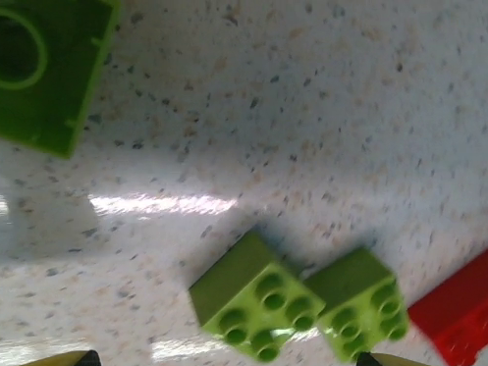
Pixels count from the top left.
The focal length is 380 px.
Is the green lego seen at (249, 302)'s width bigger than 1 centimeter? (yes/no) yes
What is the true 3D distance from the green lego seen at (249, 302) to the green brick seen at (363, 314)? 4.6 centimeters
